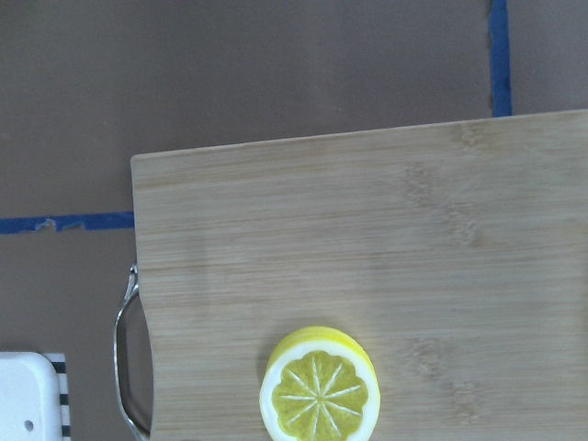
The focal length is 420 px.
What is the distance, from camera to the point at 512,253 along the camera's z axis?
0.735ft

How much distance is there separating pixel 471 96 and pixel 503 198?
2.30 inches

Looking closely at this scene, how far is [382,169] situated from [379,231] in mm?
34

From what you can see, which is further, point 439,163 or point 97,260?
point 97,260

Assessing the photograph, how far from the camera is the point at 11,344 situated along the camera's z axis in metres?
0.27

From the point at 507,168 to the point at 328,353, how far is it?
0.442 ft

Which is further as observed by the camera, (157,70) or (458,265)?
(157,70)

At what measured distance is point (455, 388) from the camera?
0.749 feet

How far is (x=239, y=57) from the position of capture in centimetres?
24.8

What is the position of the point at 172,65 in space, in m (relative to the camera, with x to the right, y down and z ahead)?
(-0.073, -0.092, 0.254)

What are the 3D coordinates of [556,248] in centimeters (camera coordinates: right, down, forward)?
(13.6, 1.5, 22.1)

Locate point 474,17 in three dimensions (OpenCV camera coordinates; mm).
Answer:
(98, -110, 232)

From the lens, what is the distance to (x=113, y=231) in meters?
0.26

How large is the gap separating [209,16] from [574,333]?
0.879 ft

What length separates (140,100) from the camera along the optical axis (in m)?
0.26

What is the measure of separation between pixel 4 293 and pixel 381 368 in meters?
0.24

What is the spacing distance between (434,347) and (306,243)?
0.292 ft

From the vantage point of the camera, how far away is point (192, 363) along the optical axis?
24.5 centimetres

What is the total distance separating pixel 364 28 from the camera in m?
0.24

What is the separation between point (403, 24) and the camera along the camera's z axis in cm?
23.6

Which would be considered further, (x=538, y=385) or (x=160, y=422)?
(x=160, y=422)
